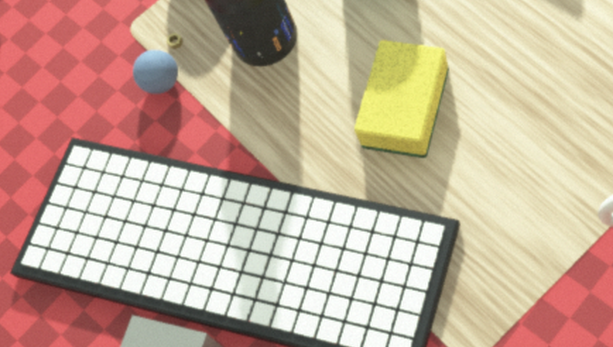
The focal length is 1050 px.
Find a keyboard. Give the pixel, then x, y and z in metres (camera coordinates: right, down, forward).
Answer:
(243, 254), at (-0.051, 0.066, 0.869)

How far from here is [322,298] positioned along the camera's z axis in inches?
32.97

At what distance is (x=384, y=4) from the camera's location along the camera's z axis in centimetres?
95.6

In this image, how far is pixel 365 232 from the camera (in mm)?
852

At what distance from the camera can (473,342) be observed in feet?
2.67

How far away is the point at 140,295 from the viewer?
34.59 inches

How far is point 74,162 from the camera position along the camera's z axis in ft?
3.09

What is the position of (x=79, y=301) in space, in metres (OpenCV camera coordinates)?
(-0.188, 0.106, 0.906)

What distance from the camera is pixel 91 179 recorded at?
36.65 inches

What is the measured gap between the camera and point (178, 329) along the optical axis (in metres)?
0.81
